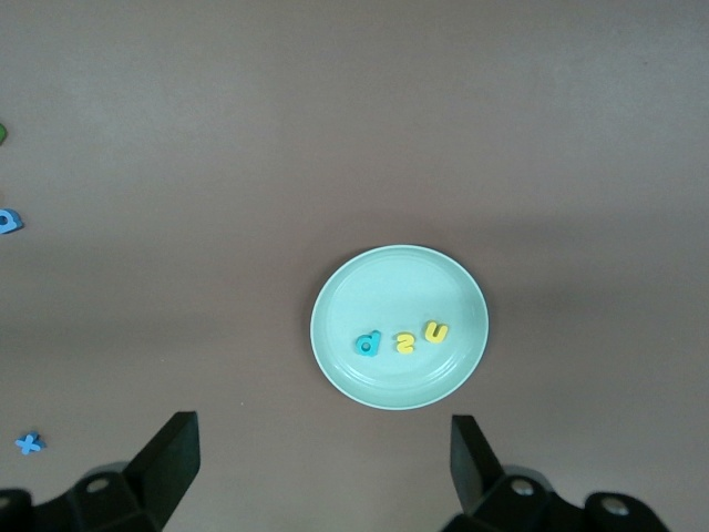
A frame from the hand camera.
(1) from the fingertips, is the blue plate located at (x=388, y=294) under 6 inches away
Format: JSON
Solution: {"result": false}
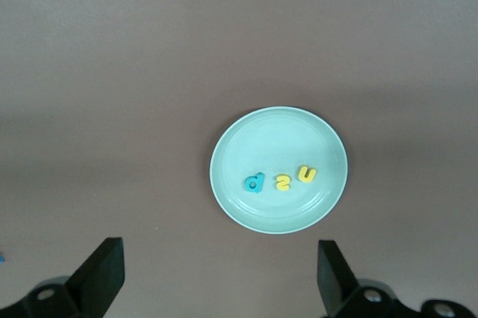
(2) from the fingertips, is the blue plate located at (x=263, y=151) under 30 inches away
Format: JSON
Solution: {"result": true}
